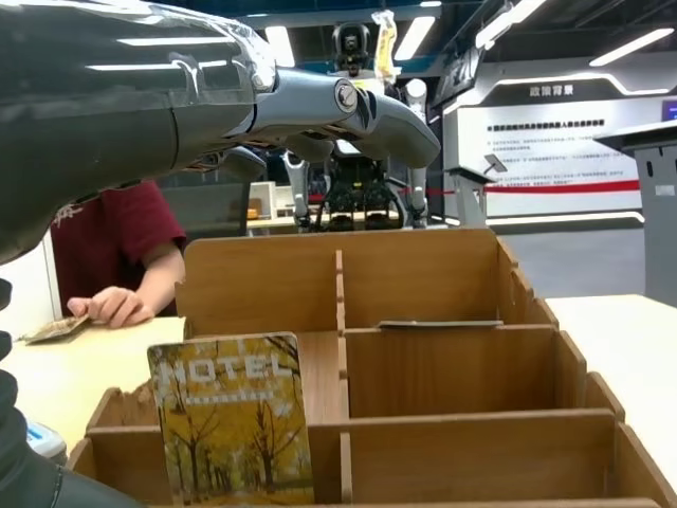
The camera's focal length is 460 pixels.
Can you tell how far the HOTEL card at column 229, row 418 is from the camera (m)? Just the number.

0.162

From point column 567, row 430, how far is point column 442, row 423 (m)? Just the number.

0.045

